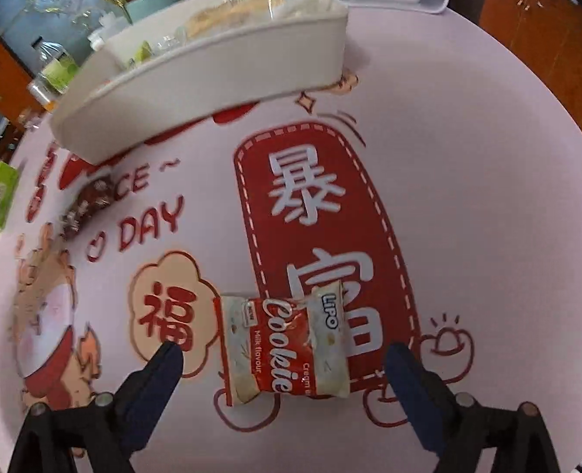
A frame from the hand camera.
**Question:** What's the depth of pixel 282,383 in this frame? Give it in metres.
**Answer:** About 0.123 metres.

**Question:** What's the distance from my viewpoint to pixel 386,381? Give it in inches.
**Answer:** Estimated at 5.2 inches.

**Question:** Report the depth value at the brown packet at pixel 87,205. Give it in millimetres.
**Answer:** Roughly 203 millimetres from the viewpoint.

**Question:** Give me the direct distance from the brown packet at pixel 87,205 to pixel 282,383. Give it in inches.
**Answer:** Around 9.4 inches, point to point.

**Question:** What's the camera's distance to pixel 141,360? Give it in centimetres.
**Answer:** It's roughly 15.5 centimetres from the lens.

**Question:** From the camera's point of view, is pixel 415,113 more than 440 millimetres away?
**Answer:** no

